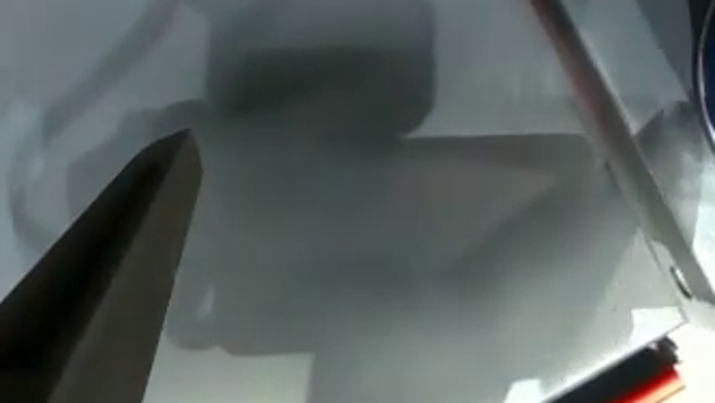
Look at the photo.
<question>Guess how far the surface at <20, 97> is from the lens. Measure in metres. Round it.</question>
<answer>0.15 m.</answer>
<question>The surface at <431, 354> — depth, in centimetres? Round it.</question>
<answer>15 cm.</answer>
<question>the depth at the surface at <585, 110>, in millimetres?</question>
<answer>147 mm.</answer>
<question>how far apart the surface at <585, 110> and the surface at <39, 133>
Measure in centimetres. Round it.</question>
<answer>11 cm.</answer>
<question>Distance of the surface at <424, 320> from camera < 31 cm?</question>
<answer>Yes.</answer>
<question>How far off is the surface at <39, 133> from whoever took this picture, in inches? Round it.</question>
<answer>6 in.</answer>
